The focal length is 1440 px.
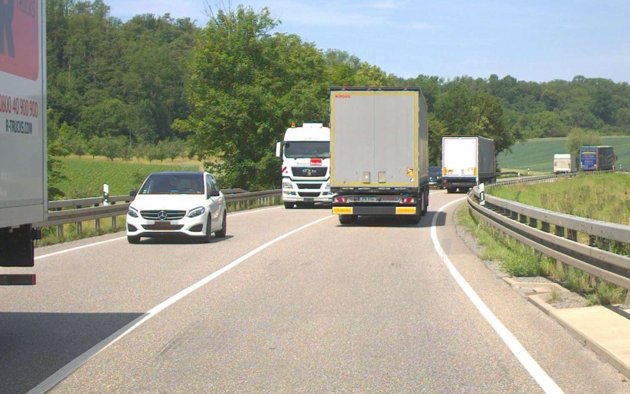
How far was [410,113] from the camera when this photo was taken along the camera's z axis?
39812mm

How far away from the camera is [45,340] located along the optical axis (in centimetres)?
1323

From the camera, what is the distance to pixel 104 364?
11616mm

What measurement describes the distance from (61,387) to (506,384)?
3.29 metres

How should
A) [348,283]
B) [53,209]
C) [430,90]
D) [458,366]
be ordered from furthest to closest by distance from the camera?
[430,90] → [348,283] → [53,209] → [458,366]

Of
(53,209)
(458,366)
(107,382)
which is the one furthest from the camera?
(53,209)

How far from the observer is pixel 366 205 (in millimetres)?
40821

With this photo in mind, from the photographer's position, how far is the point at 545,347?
12924 mm

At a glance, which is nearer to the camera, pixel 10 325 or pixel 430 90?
pixel 10 325

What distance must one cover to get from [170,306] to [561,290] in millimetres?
5655

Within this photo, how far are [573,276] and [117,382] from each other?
424 inches

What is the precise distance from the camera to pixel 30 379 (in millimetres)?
10760

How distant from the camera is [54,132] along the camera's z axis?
13430 millimetres

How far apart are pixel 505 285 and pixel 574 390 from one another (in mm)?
10073

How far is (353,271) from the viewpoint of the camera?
2277 centimetres

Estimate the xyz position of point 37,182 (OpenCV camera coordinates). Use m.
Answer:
(-2.44, -0.12, 12.72)

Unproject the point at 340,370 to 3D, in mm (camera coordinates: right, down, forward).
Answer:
(202, 1360, 11360)

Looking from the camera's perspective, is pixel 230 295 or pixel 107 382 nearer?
pixel 107 382

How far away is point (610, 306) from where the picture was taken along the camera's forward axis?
1535 cm

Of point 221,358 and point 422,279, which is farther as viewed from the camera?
point 422,279

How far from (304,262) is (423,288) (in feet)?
19.2

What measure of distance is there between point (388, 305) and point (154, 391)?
683cm

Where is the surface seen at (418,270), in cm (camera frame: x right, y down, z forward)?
(169, 118, 2336)
